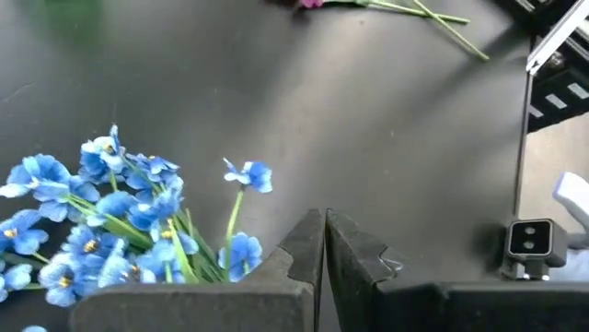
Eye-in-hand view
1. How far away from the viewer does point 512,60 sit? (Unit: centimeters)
47.8
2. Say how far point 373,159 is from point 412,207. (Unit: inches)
2.7
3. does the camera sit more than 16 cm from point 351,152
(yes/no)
yes
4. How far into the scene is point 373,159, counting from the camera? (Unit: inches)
12.7
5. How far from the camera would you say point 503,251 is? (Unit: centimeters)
35.3
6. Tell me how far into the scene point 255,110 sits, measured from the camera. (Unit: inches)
11.4
